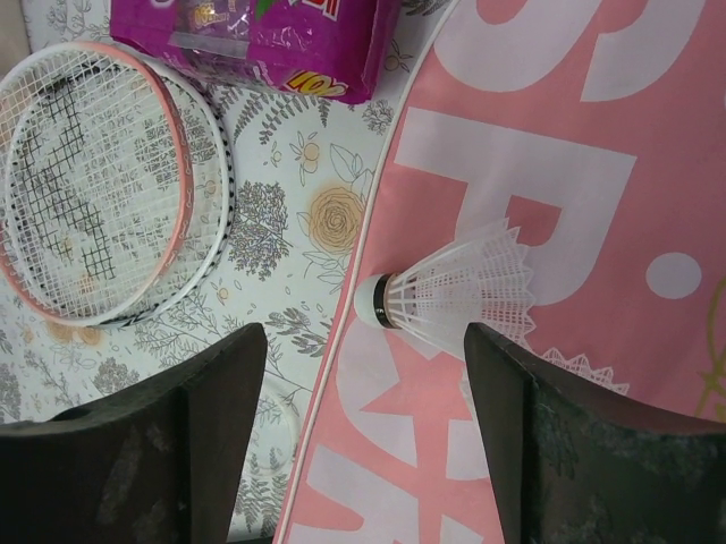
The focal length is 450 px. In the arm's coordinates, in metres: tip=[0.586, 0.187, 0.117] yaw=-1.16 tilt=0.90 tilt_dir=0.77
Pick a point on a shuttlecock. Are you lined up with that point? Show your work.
Shuttlecock: at (474, 280)
Where the gripper would land if it went straight down: (415, 313)
Error right in the picture: about 0.024 m
Error up in the picture: about 0.015 m
Picture right, in the arm's axes = (cos(yaw), sin(yaw)) = (cos(-1.16), sin(-1.16)) = (0.399, -0.917)
Picture up, in the arm's axes = (-sin(yaw), cos(yaw)) = (0.917, 0.399)
Move = error right * picture right + error up * picture up = 0.024 * (0.399, -0.917) + 0.015 * (0.917, 0.399) = (0.023, -0.016) m
Target = tip + move = (0.586, 0.187) + (0.023, -0.016) = (0.609, 0.171) m
Distance to move = sqrt(0.023^2 + (-0.016)^2) = 0.028 m
Lined up (within 0.02 m)? 0.028 >= 0.02, so no
